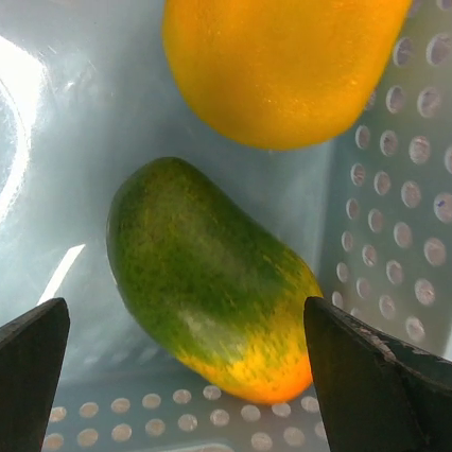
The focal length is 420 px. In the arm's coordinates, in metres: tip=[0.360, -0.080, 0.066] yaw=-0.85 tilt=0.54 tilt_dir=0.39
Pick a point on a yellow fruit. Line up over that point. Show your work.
Yellow fruit: pixel (281, 74)
Going straight down, the gripper lands at: (183, 307)
Error right in the image ≈ 0.026 m
Error up in the image ≈ 0.076 m
Image right, in the arm's axes = (cos(yaw), sin(yaw)) = (cos(-0.85), sin(-0.85)) = (0.660, -0.751)
Image up, in the arm's axes = (-sin(yaw), cos(yaw)) = (0.751, 0.660)
Move = error right * image right + error up * image up = 0.026 * (0.660, -0.751) + 0.076 * (0.751, 0.660) = (0.074, 0.031) m
Target = tip + move = (0.360, -0.080) + (0.074, 0.031) = (0.434, -0.049) m
Length of the move = sqrt(0.074^2 + 0.031^2) = 0.080 m
Lined up to begin with (within 0.02 m)? 0.080 >= 0.02, so no
